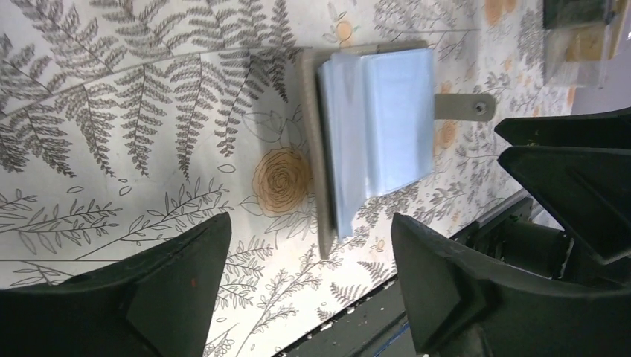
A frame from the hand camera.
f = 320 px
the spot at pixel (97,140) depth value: 123 mm
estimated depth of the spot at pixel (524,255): 392 mm
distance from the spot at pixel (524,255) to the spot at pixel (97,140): 448 mm
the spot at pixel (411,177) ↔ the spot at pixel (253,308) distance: 142 mm
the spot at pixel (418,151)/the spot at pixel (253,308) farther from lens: the spot at pixel (418,151)
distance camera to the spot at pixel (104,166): 126 mm
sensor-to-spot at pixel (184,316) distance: 98 mm
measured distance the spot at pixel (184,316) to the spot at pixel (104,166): 71 mm
